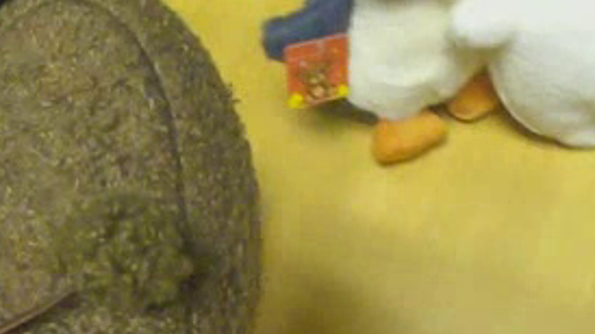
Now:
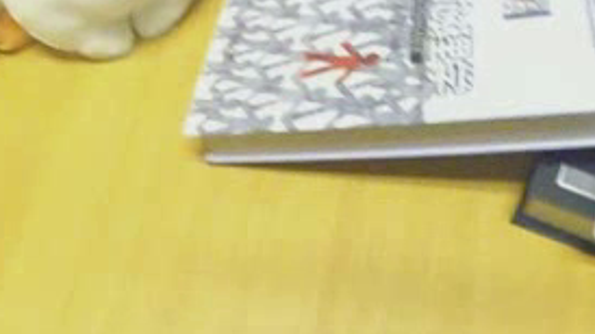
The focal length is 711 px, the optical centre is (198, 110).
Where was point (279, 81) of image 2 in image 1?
out of view
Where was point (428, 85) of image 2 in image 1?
out of view
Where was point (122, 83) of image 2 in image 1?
out of view
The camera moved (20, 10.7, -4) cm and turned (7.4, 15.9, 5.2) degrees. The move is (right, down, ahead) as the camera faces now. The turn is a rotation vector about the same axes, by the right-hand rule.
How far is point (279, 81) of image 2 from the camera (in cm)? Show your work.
Match in image 1: out of view, so can't triangulate
Depth ≈ 39.8 cm
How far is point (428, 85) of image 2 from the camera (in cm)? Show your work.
Match in image 1: out of view, so can't triangulate
Depth ≈ 34.6 cm
